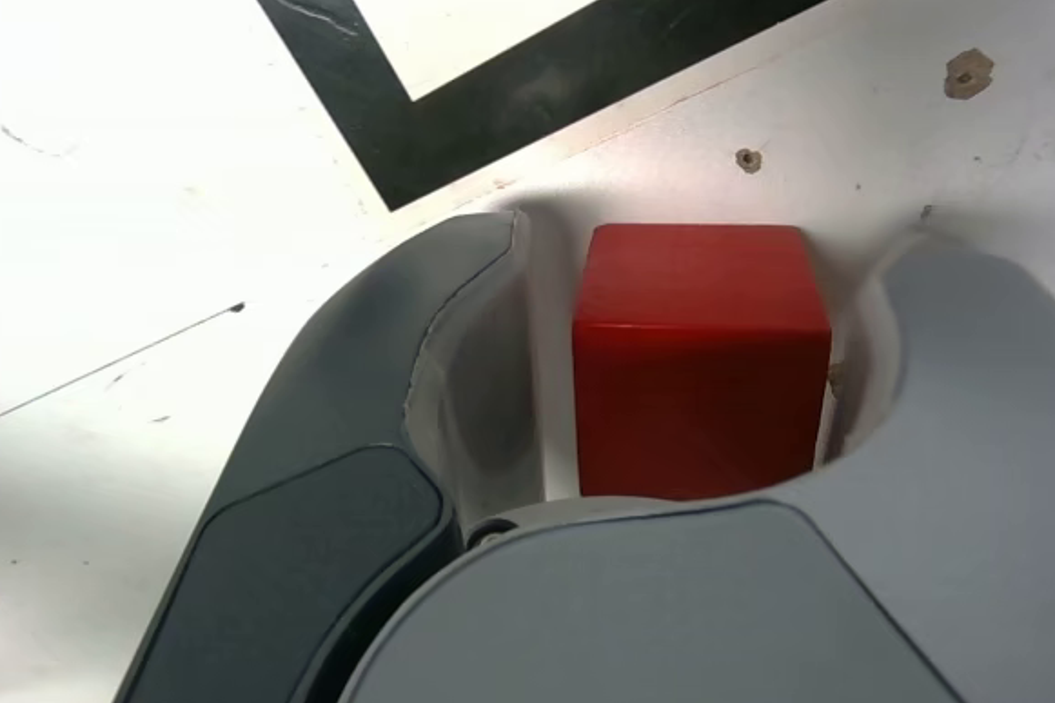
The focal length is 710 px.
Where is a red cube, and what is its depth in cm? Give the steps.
Pixel: (700, 324)
Edges: (574, 362), (827, 362)
Apparent span = 827 - 574 = 253 px
Physical span: about 3.9 cm
Depth = focal length * physical span / apparent span = 710 * 3.9 / 253 = 10.9 cm
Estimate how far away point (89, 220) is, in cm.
17.6
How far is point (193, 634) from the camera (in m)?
0.06
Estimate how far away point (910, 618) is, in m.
0.05
